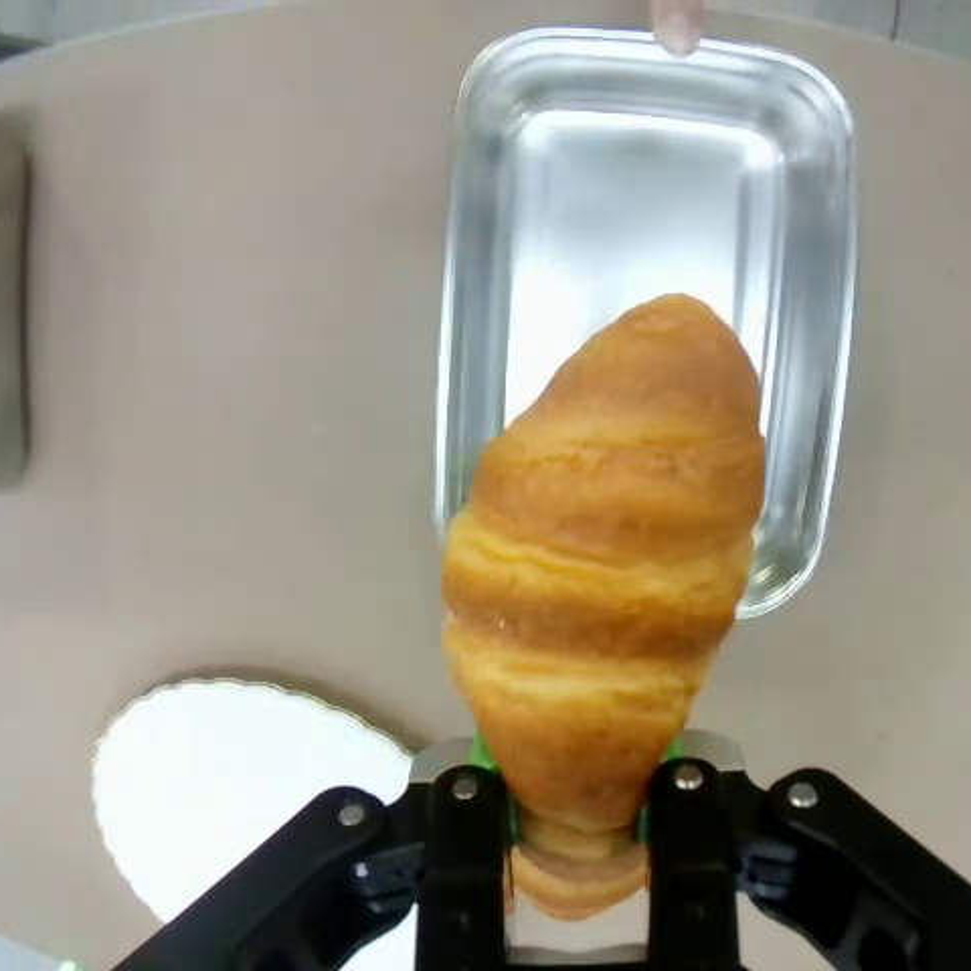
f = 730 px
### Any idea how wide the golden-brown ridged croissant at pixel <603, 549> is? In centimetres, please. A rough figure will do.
5 centimetres

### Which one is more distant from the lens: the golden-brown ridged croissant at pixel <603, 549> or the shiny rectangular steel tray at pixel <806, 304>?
The shiny rectangular steel tray

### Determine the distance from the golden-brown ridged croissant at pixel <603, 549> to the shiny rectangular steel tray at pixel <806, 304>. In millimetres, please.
175 millimetres

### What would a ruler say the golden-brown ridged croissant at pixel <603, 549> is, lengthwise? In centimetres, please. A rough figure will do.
9 centimetres

